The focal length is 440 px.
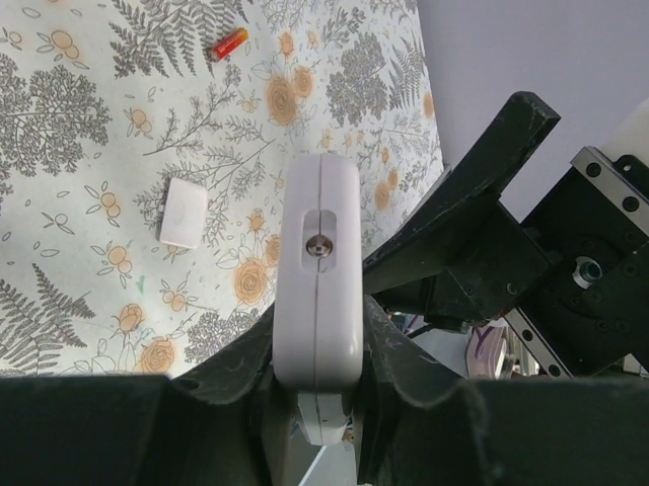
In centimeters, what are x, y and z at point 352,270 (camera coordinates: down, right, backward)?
(0.6, 0.6, -8.9)

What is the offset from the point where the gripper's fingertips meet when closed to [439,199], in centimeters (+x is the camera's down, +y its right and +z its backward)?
(-4.0, 5.0, -4.6)

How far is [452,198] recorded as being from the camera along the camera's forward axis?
0.19 metres

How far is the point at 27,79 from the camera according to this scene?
24.4cm

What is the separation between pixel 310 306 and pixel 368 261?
112mm

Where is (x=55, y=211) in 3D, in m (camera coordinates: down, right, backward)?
(-0.019, -0.158, -0.258)

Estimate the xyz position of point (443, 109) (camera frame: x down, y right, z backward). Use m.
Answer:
(-0.229, 0.206, -0.747)

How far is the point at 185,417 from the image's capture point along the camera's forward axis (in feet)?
0.14

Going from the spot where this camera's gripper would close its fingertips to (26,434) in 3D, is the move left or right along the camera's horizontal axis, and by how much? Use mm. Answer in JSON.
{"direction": "left", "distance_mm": 23}

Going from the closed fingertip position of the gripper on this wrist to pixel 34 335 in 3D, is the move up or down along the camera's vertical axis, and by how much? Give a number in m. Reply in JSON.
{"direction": "down", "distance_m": 0.033}

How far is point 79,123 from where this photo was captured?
267mm

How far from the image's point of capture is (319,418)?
0.10 m

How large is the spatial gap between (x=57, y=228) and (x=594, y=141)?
2.318 feet

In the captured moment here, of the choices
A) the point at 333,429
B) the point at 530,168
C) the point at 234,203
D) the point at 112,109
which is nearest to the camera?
the point at 333,429

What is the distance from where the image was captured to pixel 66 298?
0.27 meters

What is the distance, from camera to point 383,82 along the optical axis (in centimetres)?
57.8

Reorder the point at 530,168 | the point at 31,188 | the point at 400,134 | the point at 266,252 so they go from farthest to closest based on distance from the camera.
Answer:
the point at 530,168, the point at 400,134, the point at 266,252, the point at 31,188

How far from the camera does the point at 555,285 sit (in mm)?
205

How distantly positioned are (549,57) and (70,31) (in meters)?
0.62

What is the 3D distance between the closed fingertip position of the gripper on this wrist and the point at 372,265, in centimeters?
5.1

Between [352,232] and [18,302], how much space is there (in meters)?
0.24

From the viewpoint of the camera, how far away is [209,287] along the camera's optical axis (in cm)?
35.4

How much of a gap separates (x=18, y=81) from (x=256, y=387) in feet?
0.83

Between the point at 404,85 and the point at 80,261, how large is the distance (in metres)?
0.51

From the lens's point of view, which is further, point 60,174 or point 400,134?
point 400,134

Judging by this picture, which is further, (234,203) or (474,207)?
(234,203)

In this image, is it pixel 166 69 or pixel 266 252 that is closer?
pixel 166 69
